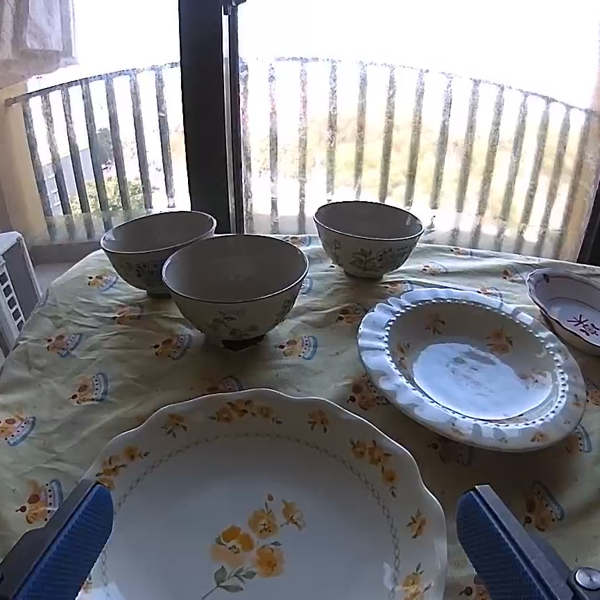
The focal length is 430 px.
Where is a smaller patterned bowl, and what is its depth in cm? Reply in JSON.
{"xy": [369, 239], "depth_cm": 41.3}
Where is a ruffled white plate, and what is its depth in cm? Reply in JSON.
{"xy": [461, 361], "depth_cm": 36.4}
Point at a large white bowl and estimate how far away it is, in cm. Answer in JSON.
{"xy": [234, 286], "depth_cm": 40.4}
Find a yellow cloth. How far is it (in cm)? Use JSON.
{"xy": [138, 364], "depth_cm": 36.9}
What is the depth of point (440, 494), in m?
0.265
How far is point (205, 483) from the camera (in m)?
0.267
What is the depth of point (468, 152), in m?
0.680
